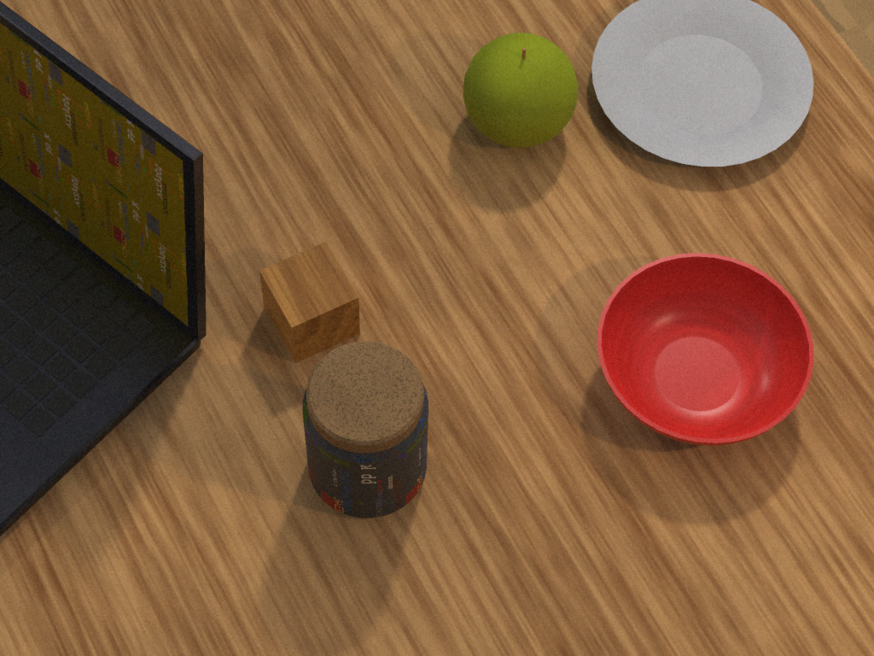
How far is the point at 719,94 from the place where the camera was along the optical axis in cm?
141.1

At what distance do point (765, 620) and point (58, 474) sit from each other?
0.471m

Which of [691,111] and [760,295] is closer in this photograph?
[760,295]

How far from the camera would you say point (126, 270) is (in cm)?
129.6

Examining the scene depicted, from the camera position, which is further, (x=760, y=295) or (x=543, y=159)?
(x=543, y=159)

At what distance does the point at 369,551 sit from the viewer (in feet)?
4.033

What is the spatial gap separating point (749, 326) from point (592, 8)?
0.999ft

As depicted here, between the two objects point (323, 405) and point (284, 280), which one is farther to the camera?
point (284, 280)

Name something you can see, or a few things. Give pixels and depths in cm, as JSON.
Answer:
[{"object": "bowl", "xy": [705, 348], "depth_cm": 130.3}, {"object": "plate", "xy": [702, 79], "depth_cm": 141.7}]

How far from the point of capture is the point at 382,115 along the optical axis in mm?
1401

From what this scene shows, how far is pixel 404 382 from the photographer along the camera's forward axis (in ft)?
3.826

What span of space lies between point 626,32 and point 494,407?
33.0cm

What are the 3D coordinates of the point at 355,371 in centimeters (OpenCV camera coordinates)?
(-5.1, 2.7, 116.9)

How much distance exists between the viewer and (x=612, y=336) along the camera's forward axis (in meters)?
1.282

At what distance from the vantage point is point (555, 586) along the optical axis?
1.219m

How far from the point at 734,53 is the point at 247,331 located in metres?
0.433

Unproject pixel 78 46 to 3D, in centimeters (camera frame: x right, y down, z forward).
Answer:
(-27.2, -21.3, 142.7)

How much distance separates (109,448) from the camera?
1262mm
